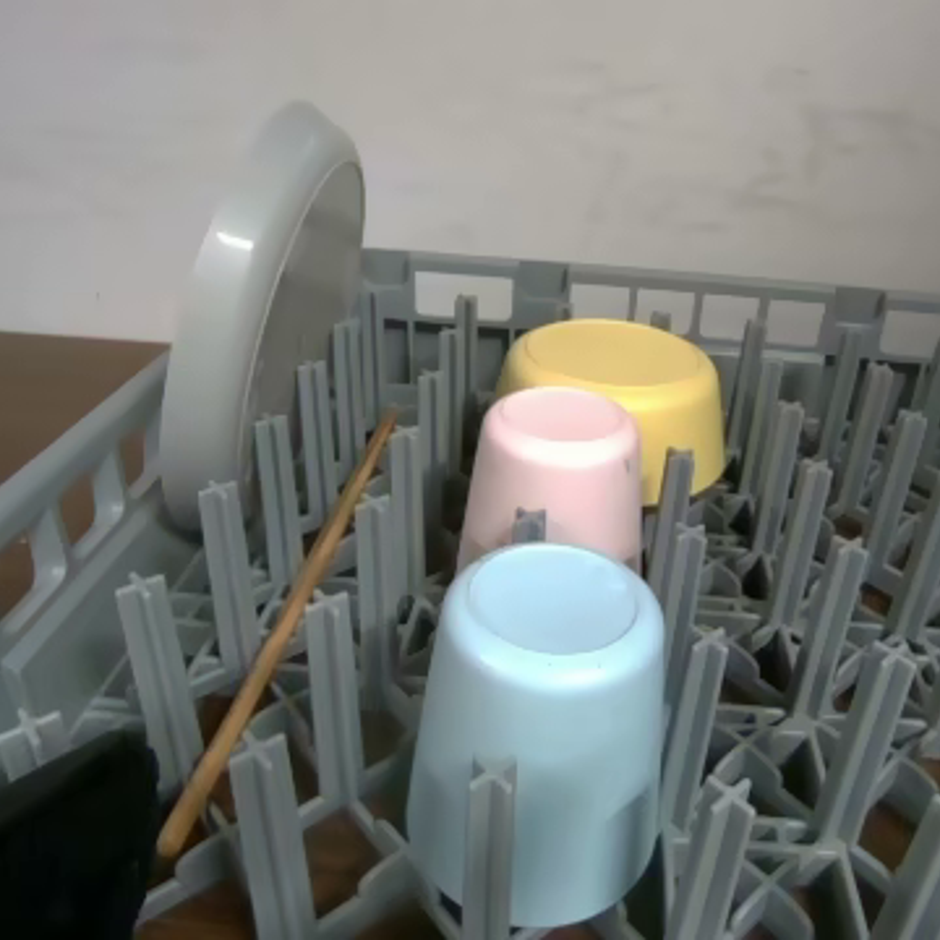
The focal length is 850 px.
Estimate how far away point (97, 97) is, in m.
0.545
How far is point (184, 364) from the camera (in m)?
0.284
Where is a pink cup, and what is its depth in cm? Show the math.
Position in the image: (554, 466)
Edges: (475, 477), (639, 479)
Size in pixels = sqrt((639 - 475)^2 + (479 - 477)^2) = 164 px
Physical size ≈ 5.9 cm
Distance = focal length * physical size / size in pixels = 850 * 5.9 / 164 = 30.6 cm
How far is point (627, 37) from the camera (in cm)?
52.3
